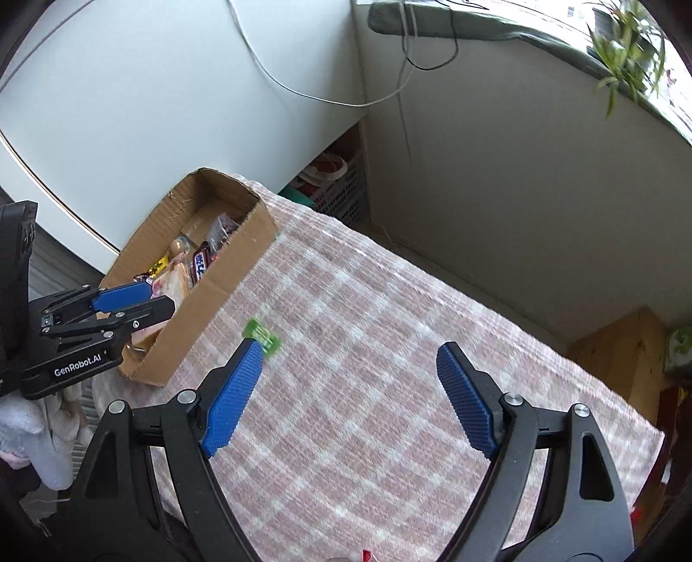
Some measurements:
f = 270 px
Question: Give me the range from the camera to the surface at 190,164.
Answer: 332mm

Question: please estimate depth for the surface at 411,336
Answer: 244mm

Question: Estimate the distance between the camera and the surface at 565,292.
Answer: 593mm

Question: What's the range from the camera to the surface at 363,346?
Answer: 247mm

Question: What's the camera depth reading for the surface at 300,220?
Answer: 321mm

